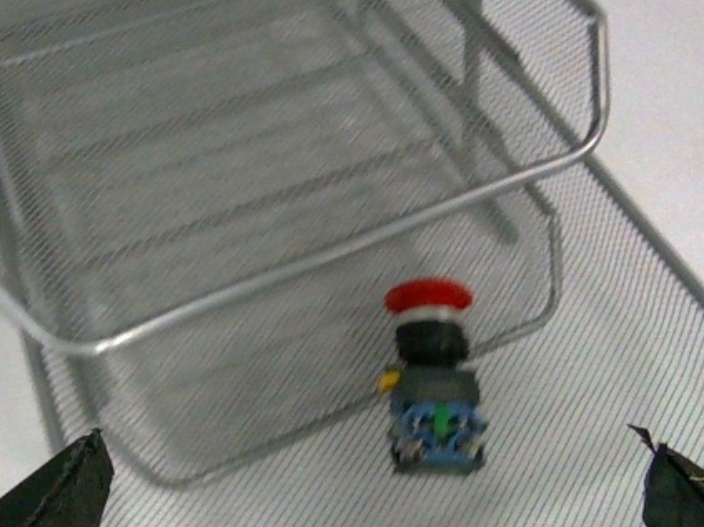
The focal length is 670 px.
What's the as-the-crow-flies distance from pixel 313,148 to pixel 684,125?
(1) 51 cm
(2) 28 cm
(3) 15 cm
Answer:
(2) 28 cm
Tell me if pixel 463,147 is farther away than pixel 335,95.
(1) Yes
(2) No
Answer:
(2) No
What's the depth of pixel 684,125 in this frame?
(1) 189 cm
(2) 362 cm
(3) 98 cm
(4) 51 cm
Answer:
(4) 51 cm
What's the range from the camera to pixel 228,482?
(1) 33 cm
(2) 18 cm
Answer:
(1) 33 cm
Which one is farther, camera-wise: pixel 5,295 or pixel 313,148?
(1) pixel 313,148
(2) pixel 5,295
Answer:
(1) pixel 313,148
